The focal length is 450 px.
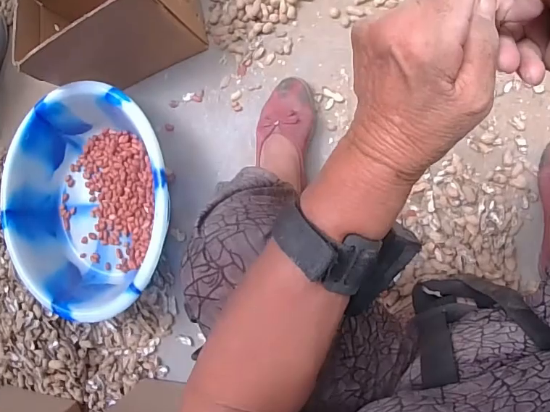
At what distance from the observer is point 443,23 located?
0.579 feet

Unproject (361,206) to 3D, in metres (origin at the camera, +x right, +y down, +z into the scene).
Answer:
(0.044, 0.000, 0.225)

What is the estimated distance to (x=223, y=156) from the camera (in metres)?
0.739

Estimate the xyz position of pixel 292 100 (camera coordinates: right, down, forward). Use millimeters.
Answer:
(22, -155, 653)

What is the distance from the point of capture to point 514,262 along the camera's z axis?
2.002ft

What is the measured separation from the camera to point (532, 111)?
0.607m

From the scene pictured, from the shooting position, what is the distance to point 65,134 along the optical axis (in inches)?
29.43

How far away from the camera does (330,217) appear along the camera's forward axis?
22.9 centimetres

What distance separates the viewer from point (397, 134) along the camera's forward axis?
0.210 metres

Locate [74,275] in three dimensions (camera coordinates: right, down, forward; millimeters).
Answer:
(-388, 135, 772)

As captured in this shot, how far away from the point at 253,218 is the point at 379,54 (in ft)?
0.528

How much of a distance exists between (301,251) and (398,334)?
208 mm

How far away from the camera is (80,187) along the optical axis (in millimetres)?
778

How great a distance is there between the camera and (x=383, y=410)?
0.286 meters
